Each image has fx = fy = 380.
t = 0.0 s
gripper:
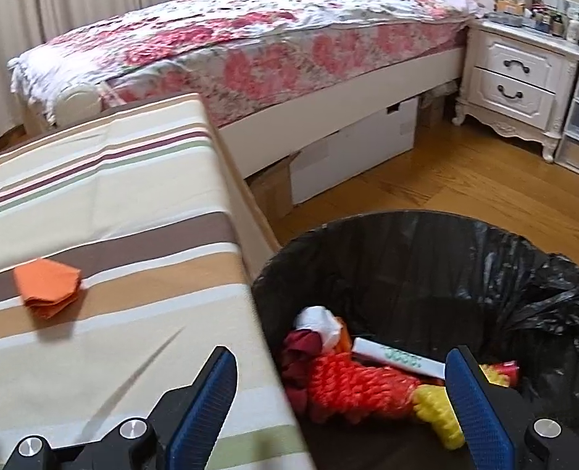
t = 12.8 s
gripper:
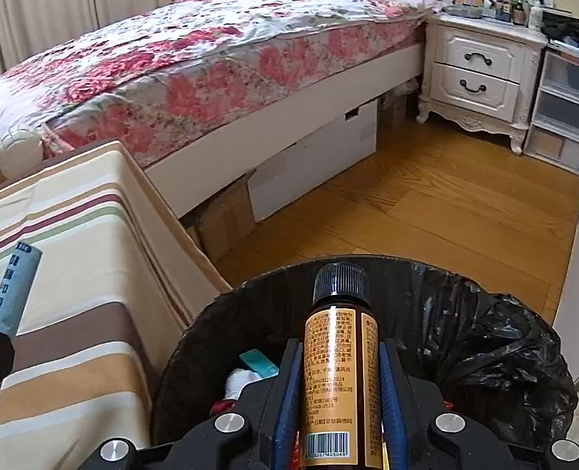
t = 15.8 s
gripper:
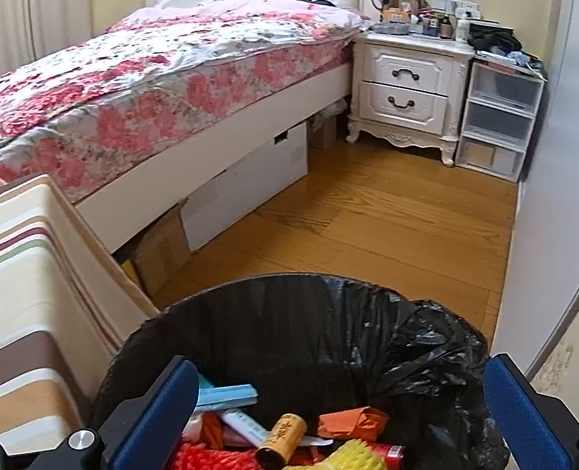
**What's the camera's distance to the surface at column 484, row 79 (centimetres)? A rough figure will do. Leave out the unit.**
140

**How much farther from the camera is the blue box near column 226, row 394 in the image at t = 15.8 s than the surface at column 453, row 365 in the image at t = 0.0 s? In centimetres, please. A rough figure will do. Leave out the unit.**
19

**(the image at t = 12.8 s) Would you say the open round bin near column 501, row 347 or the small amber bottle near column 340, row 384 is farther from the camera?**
open round bin

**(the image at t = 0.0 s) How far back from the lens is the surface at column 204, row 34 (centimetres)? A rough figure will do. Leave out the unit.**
77

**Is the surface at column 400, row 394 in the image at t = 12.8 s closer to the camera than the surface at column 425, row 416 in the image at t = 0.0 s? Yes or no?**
yes

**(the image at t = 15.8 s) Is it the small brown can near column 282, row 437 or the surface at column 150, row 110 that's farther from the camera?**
surface at column 150, row 110

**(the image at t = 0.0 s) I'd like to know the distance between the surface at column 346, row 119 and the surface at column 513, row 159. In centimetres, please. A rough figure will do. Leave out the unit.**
85

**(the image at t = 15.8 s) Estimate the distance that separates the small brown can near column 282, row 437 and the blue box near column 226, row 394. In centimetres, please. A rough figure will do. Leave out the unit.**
6

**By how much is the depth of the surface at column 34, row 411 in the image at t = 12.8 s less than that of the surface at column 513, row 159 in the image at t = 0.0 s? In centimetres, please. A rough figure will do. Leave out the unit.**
131

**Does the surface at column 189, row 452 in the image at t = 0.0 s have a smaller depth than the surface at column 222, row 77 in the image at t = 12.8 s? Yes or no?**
yes

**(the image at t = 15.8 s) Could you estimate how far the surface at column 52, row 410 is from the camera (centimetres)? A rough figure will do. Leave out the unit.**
15

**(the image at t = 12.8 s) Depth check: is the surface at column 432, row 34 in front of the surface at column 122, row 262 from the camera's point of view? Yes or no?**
no

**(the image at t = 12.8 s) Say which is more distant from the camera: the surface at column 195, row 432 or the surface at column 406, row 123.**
surface at column 406, row 123

